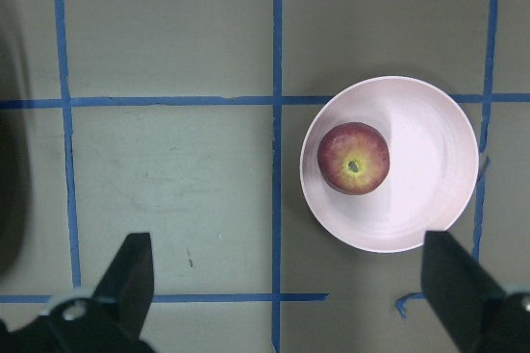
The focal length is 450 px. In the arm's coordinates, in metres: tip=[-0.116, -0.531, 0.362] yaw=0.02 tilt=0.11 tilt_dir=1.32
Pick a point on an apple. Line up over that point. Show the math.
Apple: pixel (352, 154)
Where the gripper would land: (262, 137)
Offset right in the image ≈ 0.087 m
Offset up in the image ≈ -0.012 m
Image right, in the arm's axes = (cos(yaw), sin(yaw)) = (cos(0.02), sin(0.02)) = (1.000, 0.020)
Image up, in the arm's axes = (-sin(yaw), cos(yaw)) = (-0.020, 1.000)
Move = offset right × image right + offset up × image up = 0.087 × (1.000, 0.020) + (-0.012) × (-0.020, 1.000) = (0.087, -0.010) m
New position = tip + move = (-0.116, -0.531) + (0.087, -0.010) = (-0.029, -0.541) m
Length of the move = √(0.087² + (-0.010)²) = 0.088 m
Lined up to begin with (within 0.02 m)? 0.088 ≥ 0.02, so no
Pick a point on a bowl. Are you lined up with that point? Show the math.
Bowl: pixel (426, 189)
Where the gripper would land: (262, 137)
Offset right in the image ≈ 0.188 m
Offset up in the image ≈ -0.064 m
Image right, in the arm's axes = (cos(yaw), sin(yaw)) = (cos(0.02), sin(0.02)) = (1.000, 0.020)
Image up, in the arm's axes = (-sin(yaw), cos(yaw)) = (-0.020, 1.000)
Move = offset right × image right + offset up × image up = 0.188 × (1.000, 0.020) + (-0.064) × (-0.020, 1.000) = (0.189, -0.060) m
New position = tip + move = (-0.116, -0.531) + (0.189, -0.060) = (0.073, -0.591) m
Length of the move = √(0.189² + (-0.060)²) = 0.198 m
Lined up (within 0.02 m)? 0.198 ≥ 0.02, so no
